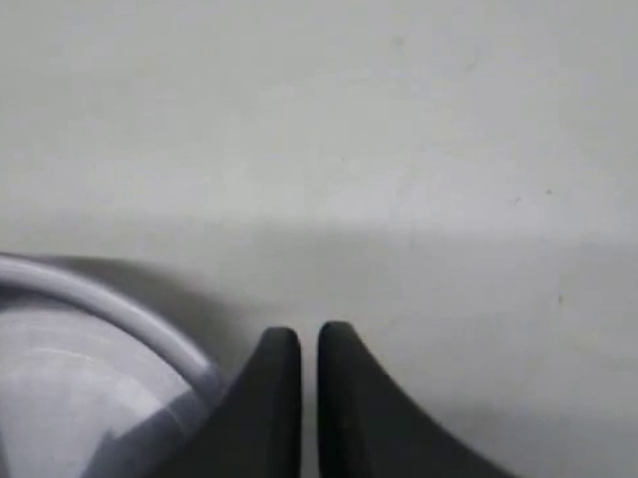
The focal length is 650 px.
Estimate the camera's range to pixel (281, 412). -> ~8.5 cm
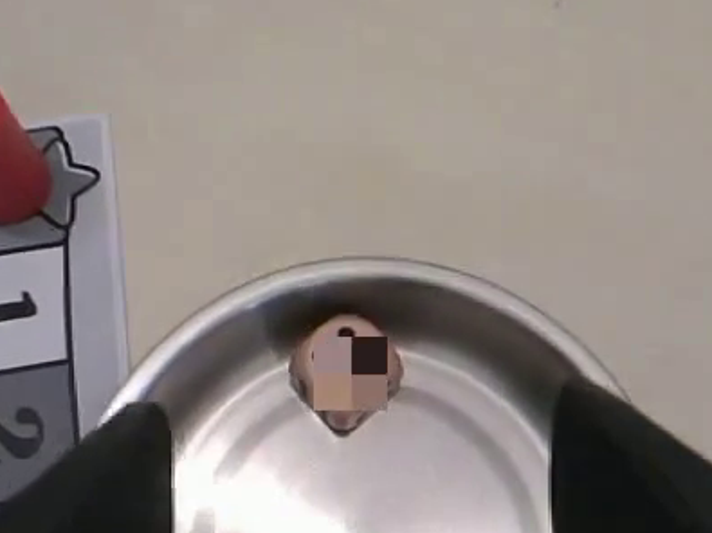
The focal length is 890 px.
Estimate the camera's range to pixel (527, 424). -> ~31.2 cm
